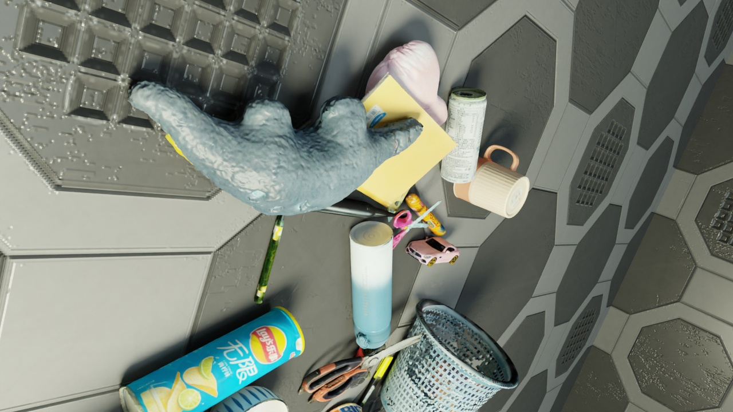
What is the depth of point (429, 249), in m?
0.906
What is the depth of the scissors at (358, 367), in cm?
87.7
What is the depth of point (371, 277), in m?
0.781
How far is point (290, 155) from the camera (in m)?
0.528
